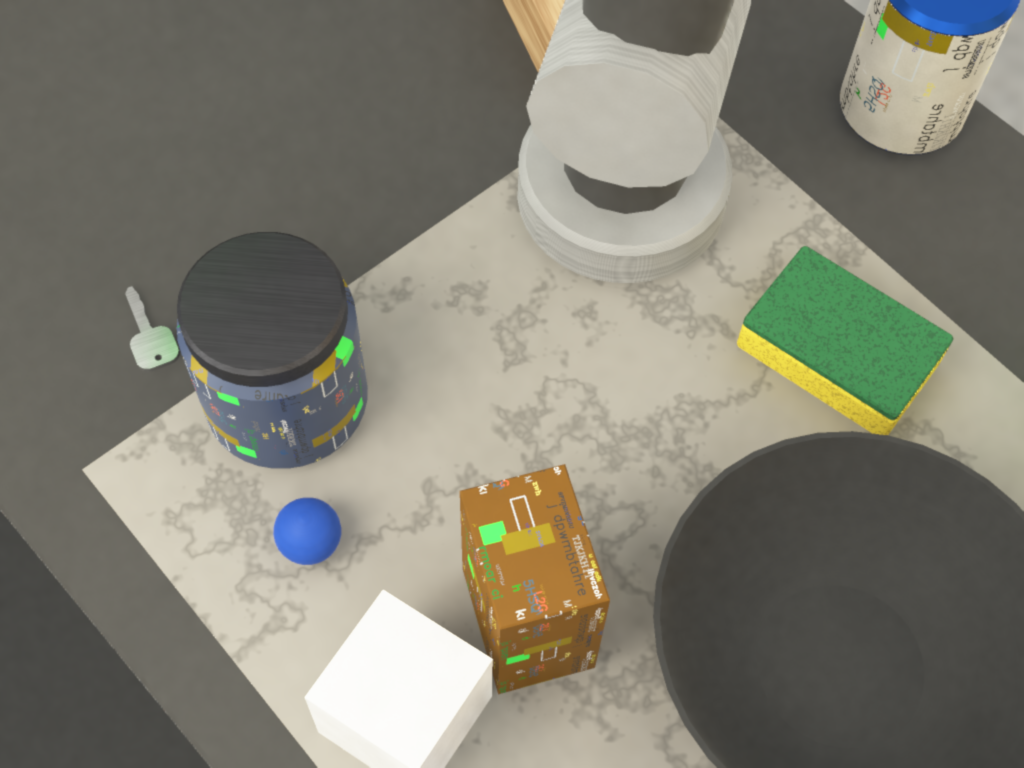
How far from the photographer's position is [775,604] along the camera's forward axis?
0.714m

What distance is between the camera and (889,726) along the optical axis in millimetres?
687

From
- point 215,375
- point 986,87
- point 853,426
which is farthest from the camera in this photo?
point 986,87

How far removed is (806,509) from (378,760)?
239 mm

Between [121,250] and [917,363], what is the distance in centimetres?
43.5

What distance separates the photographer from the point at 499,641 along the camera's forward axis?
623 millimetres

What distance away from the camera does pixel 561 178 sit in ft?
2.604

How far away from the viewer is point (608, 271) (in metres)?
0.791

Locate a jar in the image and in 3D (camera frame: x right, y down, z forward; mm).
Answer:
[273, 349], at (-109, -16, 665)

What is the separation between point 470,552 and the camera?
25.88 inches

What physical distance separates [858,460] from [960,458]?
0.284ft

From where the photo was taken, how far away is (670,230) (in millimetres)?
779

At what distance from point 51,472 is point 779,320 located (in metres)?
0.384

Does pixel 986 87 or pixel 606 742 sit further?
pixel 986 87

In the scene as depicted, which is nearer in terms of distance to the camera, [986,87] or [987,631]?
[987,631]

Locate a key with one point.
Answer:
(150, 339)

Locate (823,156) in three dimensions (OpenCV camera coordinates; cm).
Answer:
(18.1, -13.2, 84.8)

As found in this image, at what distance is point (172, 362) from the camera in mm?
776

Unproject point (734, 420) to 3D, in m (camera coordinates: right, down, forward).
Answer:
(0.117, 0.019, 0.766)
